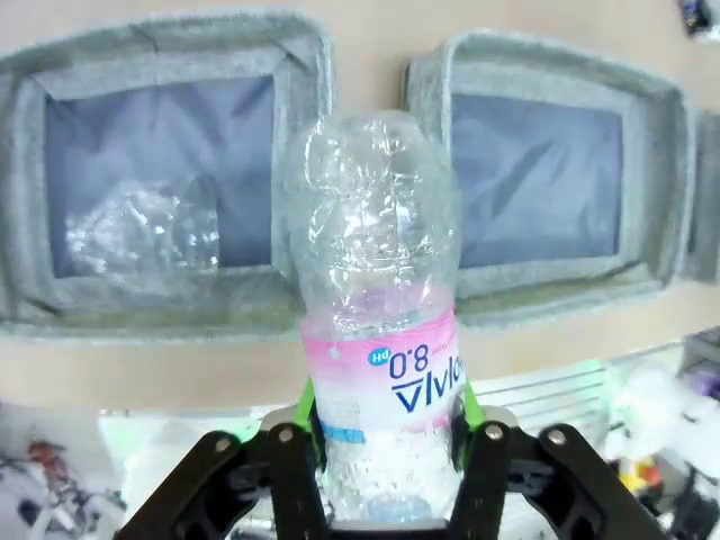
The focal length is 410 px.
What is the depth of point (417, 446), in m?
0.115
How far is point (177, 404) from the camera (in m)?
0.347
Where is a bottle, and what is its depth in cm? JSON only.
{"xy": [374, 214], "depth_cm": 10.8}
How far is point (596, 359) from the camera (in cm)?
43.1
